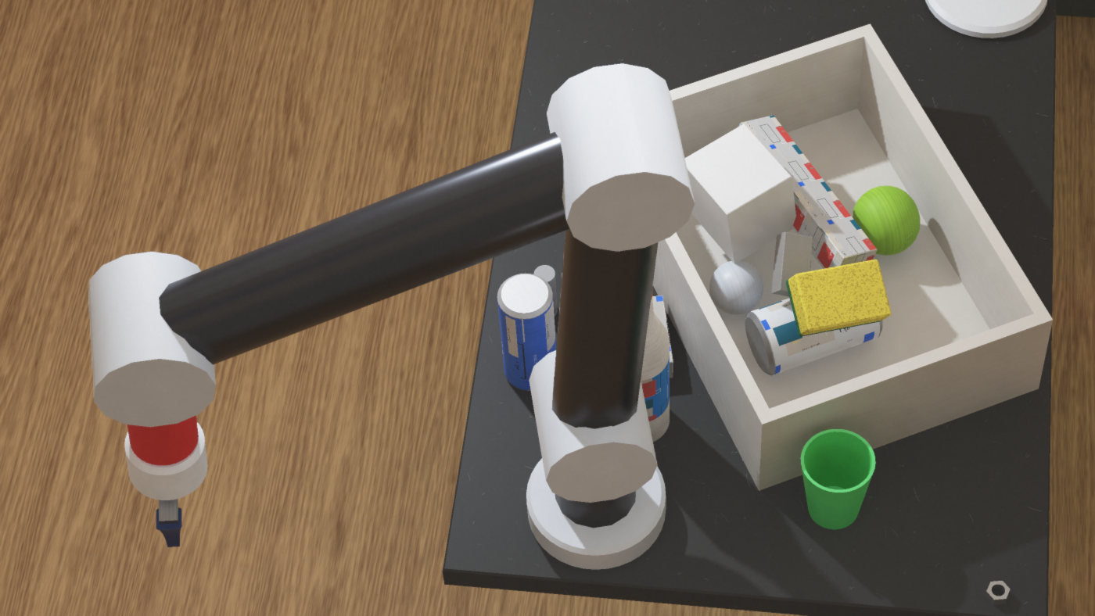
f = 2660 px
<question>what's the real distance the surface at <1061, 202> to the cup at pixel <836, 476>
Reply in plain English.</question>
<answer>It's about 134 centimeters.</answer>
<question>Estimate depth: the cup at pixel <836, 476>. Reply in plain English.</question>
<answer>It's about 254 centimeters away.</answer>
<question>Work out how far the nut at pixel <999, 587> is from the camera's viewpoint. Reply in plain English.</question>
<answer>Somewhere near 248 centimeters.</answer>
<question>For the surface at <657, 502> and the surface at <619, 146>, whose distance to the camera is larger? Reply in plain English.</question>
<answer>The surface at <657, 502>, it's more distant.</answer>
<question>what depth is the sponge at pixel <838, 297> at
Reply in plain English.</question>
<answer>It's 255 centimeters away.</answer>
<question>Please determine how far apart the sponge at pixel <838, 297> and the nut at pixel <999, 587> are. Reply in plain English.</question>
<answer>I get 32 centimeters.</answer>
